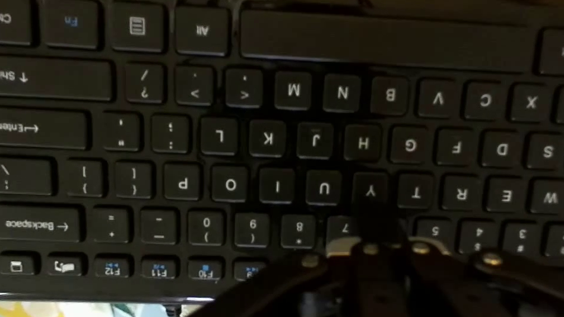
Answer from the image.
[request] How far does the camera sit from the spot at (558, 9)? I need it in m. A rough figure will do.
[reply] 0.17 m.
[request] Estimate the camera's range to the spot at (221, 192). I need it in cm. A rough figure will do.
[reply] That's 17 cm.
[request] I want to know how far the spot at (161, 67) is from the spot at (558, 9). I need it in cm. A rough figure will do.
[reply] My estimate is 15 cm.
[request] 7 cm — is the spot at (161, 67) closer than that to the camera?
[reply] no
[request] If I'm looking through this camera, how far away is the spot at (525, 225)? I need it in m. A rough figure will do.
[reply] Roughly 0.18 m.
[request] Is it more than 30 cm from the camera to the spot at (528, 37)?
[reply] no
